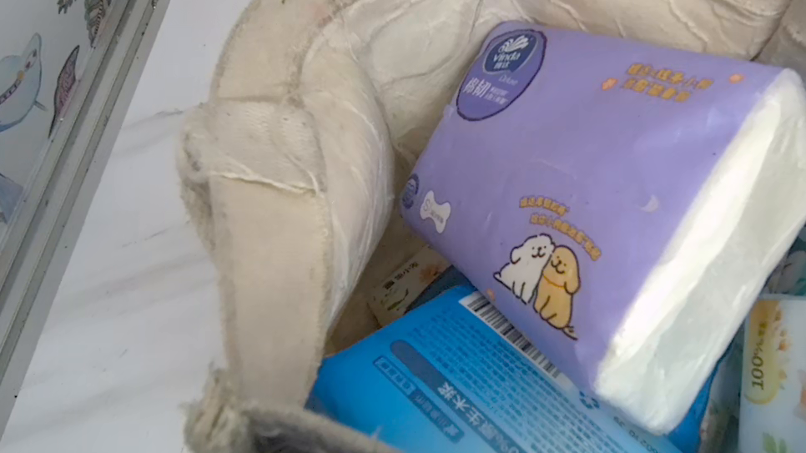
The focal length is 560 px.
Query: Edge to edge, how wide is the lavender tissue pack? I need it in cm.
Result: 12.4 centimetres wide.
Query: Depth reading at the lavender tissue pack? I need it in cm.
Result: It's roughly 17.3 centimetres from the lens.
